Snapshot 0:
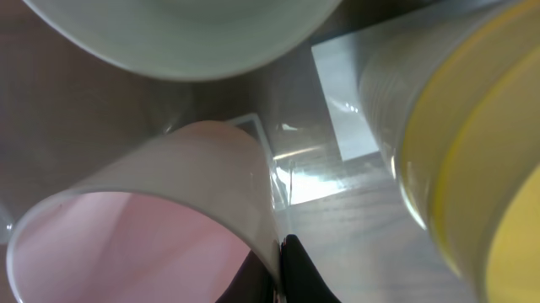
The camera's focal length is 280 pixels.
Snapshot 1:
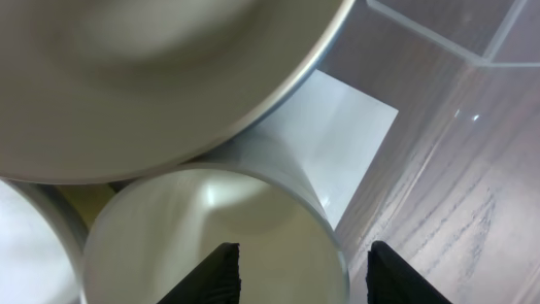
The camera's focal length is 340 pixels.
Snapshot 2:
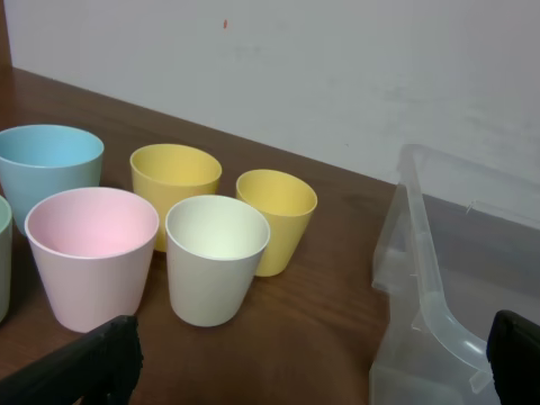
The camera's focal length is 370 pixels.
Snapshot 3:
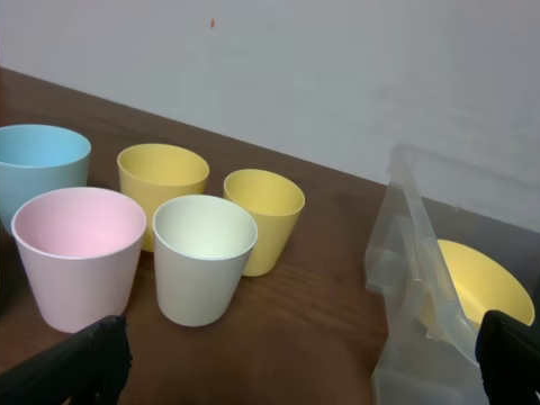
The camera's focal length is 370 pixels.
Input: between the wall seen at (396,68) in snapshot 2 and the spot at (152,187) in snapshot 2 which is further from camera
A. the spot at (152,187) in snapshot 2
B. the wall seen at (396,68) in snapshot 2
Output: B
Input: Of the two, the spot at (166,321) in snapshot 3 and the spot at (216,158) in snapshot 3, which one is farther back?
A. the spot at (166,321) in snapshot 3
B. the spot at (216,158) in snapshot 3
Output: B
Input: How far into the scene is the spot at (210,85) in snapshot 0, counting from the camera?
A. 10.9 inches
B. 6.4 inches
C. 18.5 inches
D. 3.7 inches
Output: B
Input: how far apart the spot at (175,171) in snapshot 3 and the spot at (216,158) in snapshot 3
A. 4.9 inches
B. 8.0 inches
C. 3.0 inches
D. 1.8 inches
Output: B
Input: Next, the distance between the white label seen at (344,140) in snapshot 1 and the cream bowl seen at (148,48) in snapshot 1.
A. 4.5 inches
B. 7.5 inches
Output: A
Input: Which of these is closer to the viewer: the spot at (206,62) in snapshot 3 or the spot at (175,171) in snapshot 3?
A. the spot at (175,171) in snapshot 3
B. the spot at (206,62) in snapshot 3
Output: A
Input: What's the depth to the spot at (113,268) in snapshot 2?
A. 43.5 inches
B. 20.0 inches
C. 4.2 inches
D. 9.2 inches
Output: D
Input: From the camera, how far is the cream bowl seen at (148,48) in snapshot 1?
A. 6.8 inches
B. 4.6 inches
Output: A
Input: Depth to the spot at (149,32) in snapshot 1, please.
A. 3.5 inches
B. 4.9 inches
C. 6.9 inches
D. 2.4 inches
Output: C
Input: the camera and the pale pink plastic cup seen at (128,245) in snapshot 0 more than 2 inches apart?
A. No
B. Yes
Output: B
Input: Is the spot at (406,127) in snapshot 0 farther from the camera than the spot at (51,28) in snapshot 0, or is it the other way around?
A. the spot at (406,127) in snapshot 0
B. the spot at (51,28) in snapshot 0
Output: B
